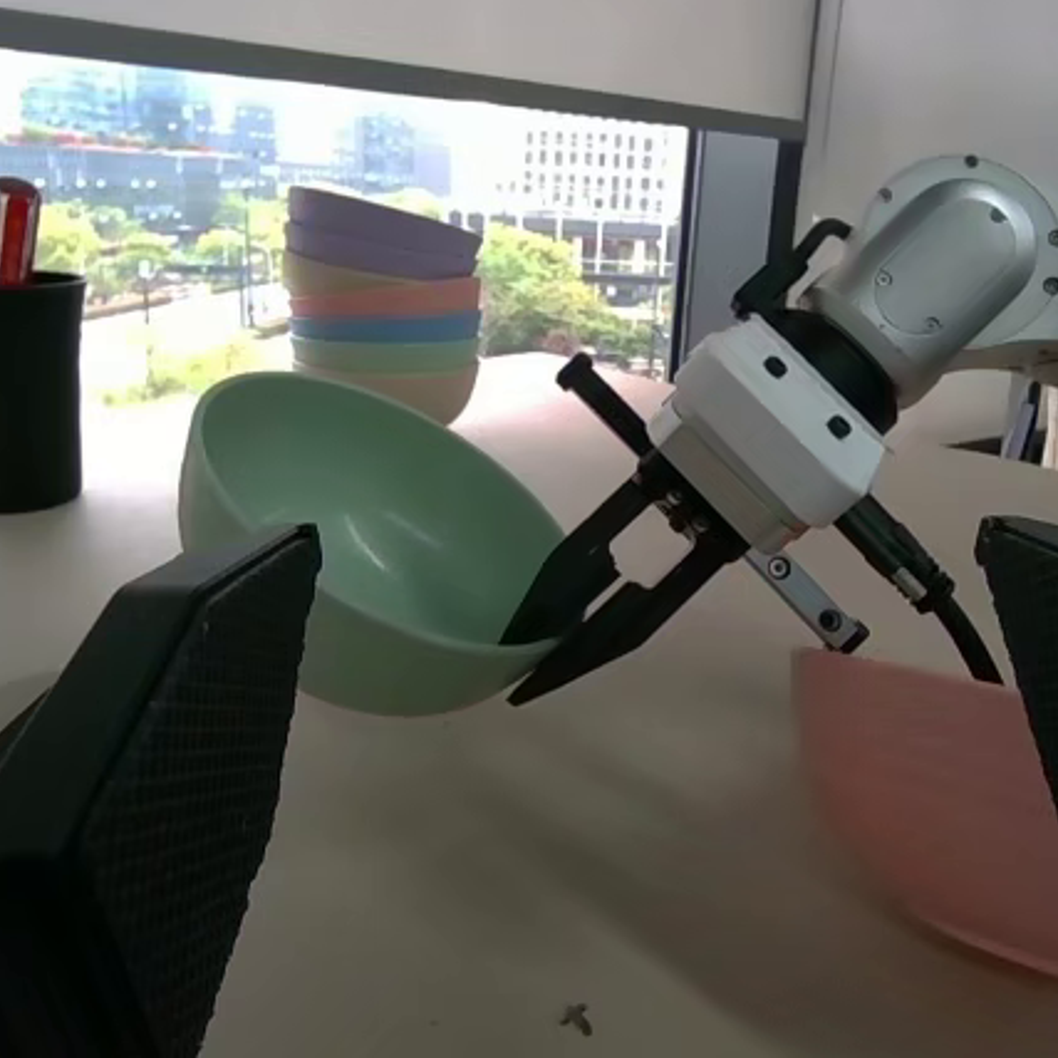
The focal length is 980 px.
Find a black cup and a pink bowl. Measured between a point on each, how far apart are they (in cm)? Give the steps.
Black cup: at (13, 377), depth ≈ 49.4 cm
Pink bowl: at (449, 296), depth ≈ 65.0 cm
Offset in the image plane ≈ 21.6 cm
Depth offset = 65.0 − 49.4 = 15.6 cm
Distance = √(offset in the image plane² + depth offset²) = √(21.6² + 15.6²) = 26.6 cm
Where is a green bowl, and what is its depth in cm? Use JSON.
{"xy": [439, 538], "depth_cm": 34.8}
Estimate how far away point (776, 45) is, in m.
1.205
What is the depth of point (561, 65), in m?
0.972
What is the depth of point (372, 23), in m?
0.815
